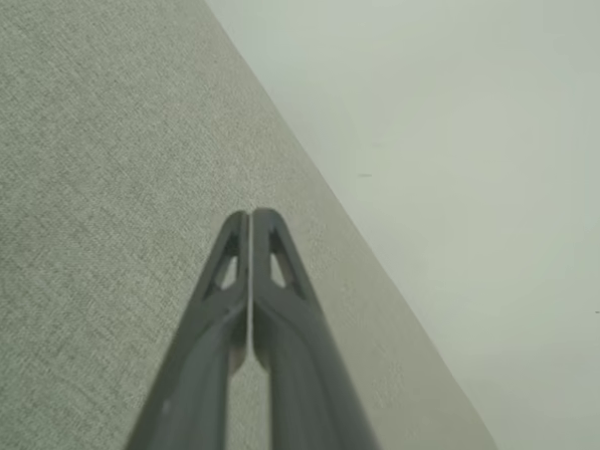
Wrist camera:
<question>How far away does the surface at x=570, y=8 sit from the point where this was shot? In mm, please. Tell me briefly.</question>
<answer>The depth of the surface at x=570, y=8 is 535 mm.</answer>
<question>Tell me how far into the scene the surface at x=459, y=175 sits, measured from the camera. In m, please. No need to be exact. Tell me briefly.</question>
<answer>The z-distance from the camera to the surface at x=459, y=175 is 0.65 m.</answer>
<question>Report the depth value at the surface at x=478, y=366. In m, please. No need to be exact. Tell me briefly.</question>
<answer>From the viewpoint of this photo, the surface at x=478, y=366 is 0.83 m away.</answer>
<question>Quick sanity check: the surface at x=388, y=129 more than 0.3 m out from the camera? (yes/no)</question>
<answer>yes</answer>
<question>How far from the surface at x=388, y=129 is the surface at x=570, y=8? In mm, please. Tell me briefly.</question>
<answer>Straight-line distance, the surface at x=570, y=8 to the surface at x=388, y=129: 226 mm.</answer>
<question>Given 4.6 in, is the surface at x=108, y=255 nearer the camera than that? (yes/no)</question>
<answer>no</answer>
